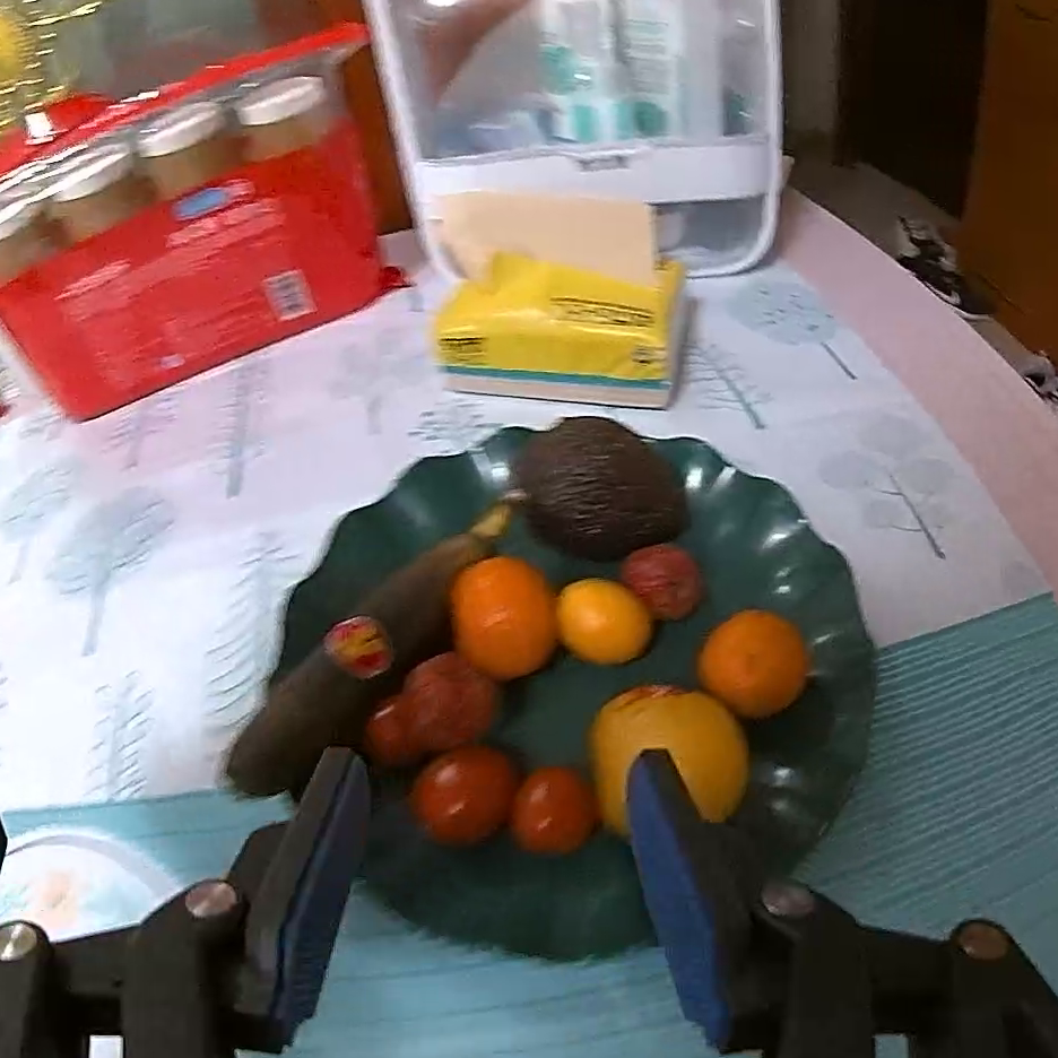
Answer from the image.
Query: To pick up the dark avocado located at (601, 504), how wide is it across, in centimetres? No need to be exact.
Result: Roughly 7 centimetres.
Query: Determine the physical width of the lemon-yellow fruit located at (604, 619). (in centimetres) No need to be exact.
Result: Just about 4 centimetres.
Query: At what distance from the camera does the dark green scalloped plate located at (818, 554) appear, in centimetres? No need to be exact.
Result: 26 centimetres.
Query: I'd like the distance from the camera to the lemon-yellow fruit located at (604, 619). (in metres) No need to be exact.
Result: Close to 0.25 metres.
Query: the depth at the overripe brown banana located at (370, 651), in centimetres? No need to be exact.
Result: The overripe brown banana located at (370, 651) sits about 26 centimetres away.
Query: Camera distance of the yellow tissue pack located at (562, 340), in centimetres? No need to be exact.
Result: Roughly 35 centimetres.
